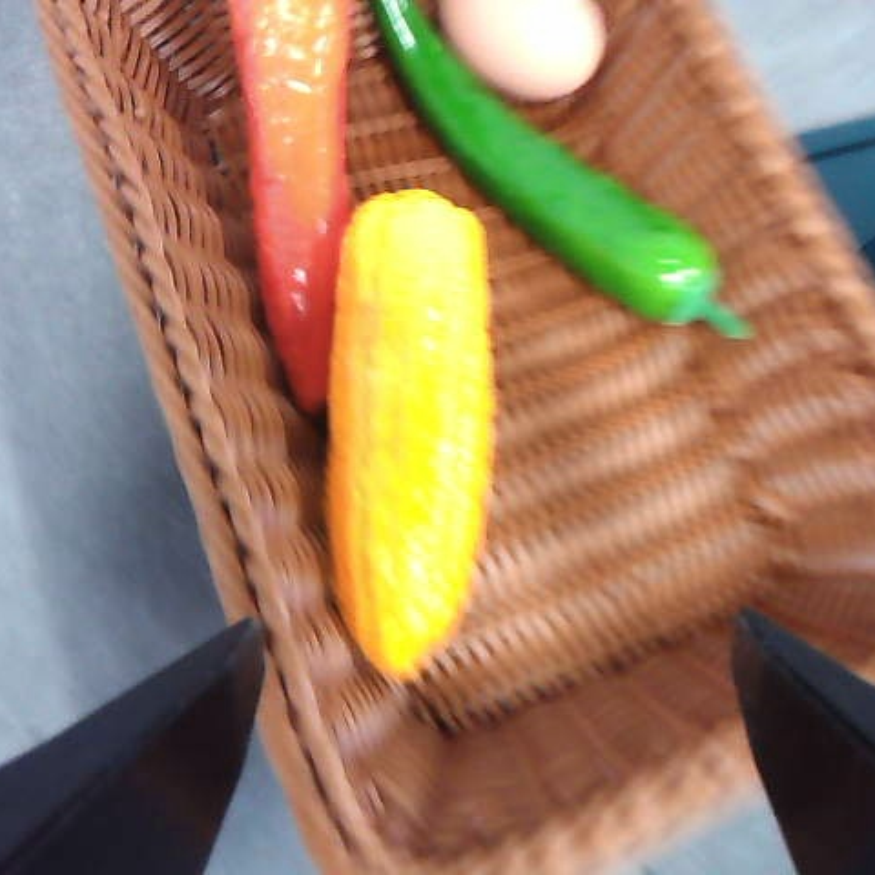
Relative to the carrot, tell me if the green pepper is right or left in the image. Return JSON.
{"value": "right"}
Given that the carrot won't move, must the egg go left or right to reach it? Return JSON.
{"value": "left"}
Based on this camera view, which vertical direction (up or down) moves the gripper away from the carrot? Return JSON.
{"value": "down"}
